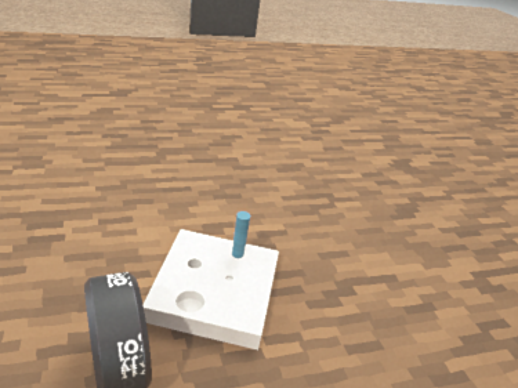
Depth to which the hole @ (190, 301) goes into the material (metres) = 0.01 metres
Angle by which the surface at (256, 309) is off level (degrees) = 0 degrees
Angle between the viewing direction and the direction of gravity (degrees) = 56 degrees
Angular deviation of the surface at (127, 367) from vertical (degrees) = 21 degrees
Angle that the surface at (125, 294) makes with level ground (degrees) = 3 degrees
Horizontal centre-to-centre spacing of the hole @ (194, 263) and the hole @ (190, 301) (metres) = 0.05 metres
